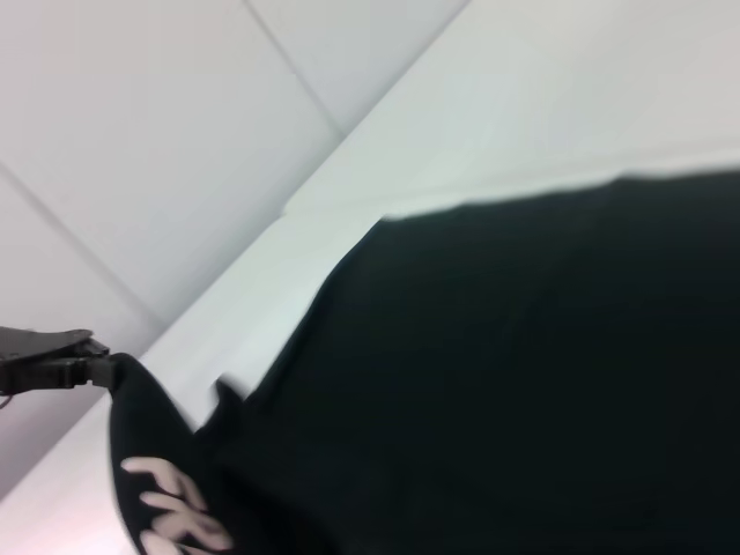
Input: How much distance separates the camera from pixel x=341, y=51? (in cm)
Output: approx. 107.4 centimeters
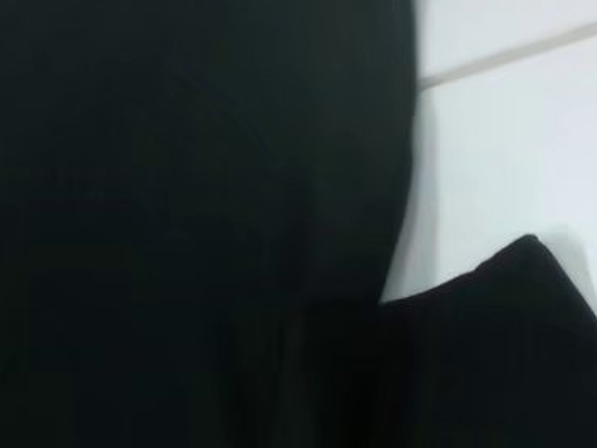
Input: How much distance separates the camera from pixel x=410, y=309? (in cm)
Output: approx. 27.2 centimeters
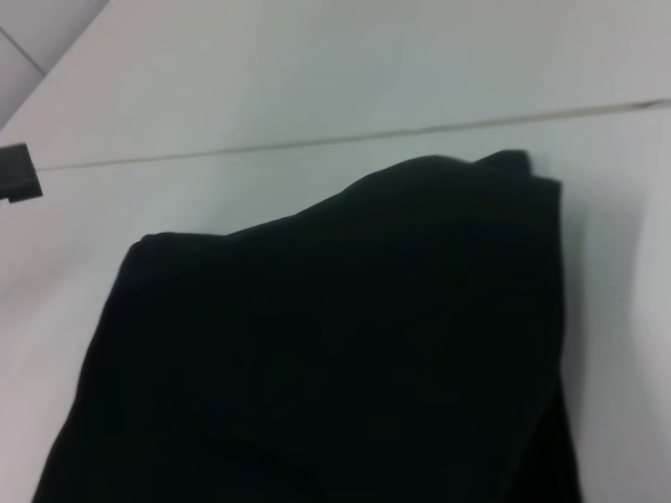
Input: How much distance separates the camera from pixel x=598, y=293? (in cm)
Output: approx. 25.8 centimeters
